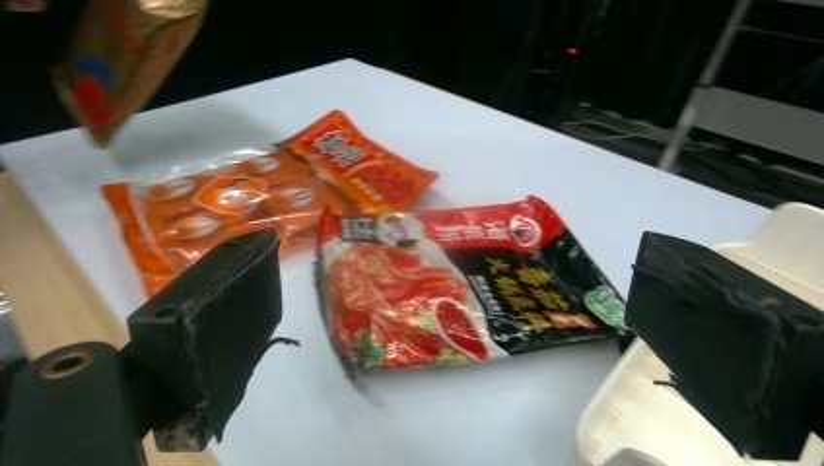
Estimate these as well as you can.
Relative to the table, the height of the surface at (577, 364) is 0.0 cm.
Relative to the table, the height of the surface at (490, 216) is 2.5 cm.
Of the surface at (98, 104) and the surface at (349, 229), the surface at (349, 229) is lower.
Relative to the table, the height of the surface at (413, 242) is 2.3 cm.
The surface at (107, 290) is 0.0 cm above the table.
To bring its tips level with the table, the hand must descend 15.5 cm.
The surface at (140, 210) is 1.6 cm above the table.
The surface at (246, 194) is 2.3 cm above the table.
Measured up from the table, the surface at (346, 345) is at 3.2 cm.
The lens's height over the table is 23.2 cm.
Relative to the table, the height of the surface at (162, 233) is 1.8 cm.
